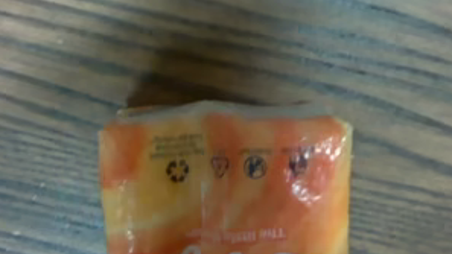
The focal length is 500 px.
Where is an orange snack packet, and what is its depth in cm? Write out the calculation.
Pixel: (224, 174)
Edges: (108, 244), (346, 244)
Size in the image = 346 - 108 = 238 px
True size ≈ 4.9 cm
Distance = focal length · true size / size in the image = 500 · 4.9 / 238 = 10.3 cm
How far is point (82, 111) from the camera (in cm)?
12.3
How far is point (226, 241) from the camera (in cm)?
9.9
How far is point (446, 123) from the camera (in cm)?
12.5
